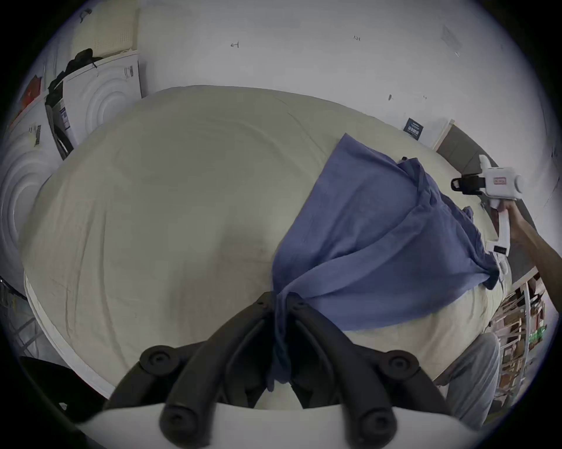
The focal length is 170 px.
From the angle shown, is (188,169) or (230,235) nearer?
(230,235)

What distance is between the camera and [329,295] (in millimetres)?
151

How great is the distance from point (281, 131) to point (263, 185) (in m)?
0.19

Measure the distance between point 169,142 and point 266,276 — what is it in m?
0.32

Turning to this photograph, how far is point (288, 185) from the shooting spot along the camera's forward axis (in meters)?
0.23

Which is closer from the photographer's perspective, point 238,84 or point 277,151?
point 277,151

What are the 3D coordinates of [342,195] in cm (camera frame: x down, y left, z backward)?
(-4.3, -8.9, -22.8)

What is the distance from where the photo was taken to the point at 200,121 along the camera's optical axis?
0.32 meters

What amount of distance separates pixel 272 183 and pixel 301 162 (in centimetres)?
7.7

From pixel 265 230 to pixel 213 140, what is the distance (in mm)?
221

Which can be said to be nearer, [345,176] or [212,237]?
[212,237]

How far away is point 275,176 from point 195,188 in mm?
114

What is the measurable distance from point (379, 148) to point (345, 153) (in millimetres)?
221

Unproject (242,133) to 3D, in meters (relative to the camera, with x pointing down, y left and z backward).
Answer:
(-0.189, 0.079, -0.302)

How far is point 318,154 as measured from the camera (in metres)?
0.29

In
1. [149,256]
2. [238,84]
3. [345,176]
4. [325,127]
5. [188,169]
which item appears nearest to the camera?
[149,256]

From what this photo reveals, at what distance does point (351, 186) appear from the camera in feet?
0.80

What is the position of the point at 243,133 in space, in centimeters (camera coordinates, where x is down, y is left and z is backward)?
(-18.8, 7.7, -30.1)

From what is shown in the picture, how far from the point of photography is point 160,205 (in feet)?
0.58

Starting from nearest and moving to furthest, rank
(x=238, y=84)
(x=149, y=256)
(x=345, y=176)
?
1. (x=149, y=256)
2. (x=345, y=176)
3. (x=238, y=84)

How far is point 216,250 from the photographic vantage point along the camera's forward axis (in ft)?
0.54

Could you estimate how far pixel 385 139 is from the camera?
0.50 m

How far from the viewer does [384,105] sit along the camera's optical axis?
2.482 ft
